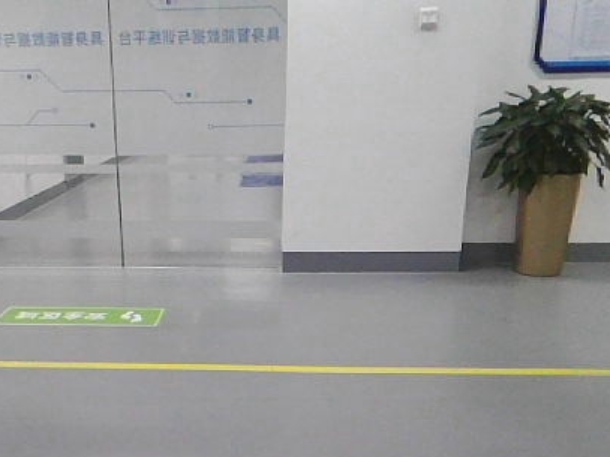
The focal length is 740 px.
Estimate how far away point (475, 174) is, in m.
4.089
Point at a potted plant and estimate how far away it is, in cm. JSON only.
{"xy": [547, 135], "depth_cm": 368.5}
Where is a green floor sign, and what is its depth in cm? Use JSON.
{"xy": [15, 315], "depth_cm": 346.2}
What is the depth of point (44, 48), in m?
3.996
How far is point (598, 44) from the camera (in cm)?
392.0
